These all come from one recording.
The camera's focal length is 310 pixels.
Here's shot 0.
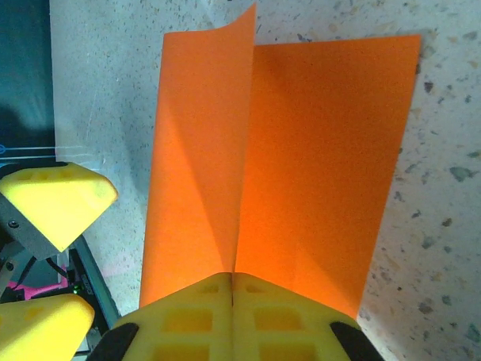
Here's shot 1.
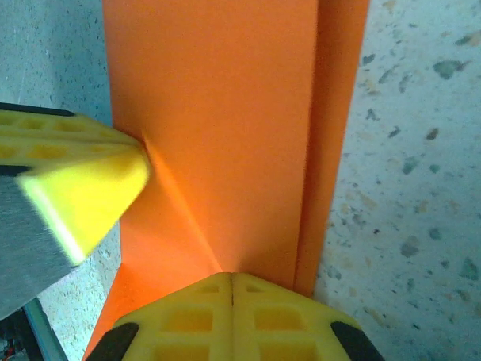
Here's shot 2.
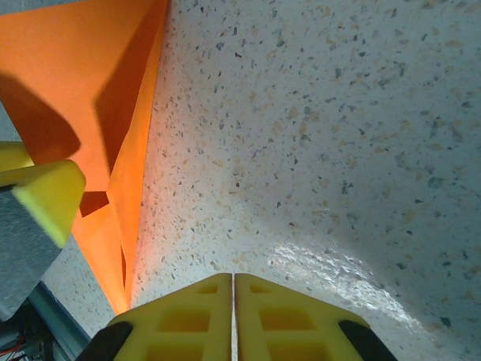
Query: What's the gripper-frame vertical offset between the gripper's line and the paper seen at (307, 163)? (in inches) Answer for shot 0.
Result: Shift 1.2 inches up to line up.
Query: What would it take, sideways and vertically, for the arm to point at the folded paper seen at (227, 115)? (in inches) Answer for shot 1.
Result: Correction is 0.1 inches left and 1.9 inches up.
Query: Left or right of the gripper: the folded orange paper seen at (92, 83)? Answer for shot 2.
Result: I'm going with left.
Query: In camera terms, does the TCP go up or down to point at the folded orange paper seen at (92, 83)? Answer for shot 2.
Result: It's up.
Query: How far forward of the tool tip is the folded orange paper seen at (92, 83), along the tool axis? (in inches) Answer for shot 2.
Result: 4.2 inches ahead.
